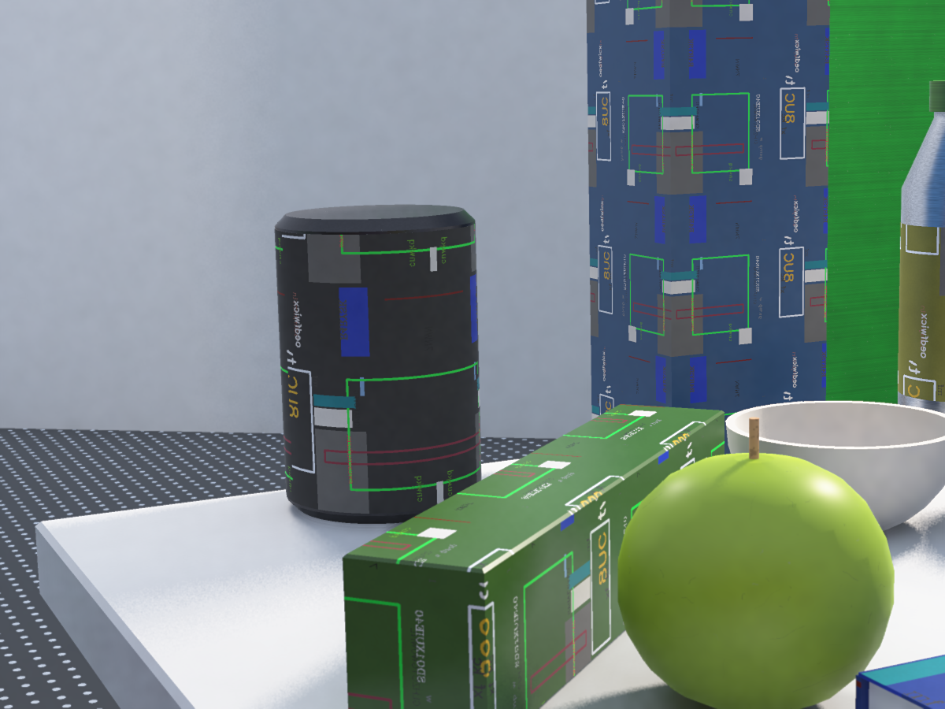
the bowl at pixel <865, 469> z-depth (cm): 54.6
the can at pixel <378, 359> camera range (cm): 58.8
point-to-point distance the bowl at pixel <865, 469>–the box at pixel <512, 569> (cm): 18.8
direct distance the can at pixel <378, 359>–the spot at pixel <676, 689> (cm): 21.1
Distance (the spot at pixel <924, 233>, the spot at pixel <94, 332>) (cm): 361.9
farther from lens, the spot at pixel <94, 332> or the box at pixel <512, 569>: spot at pixel <94, 332>
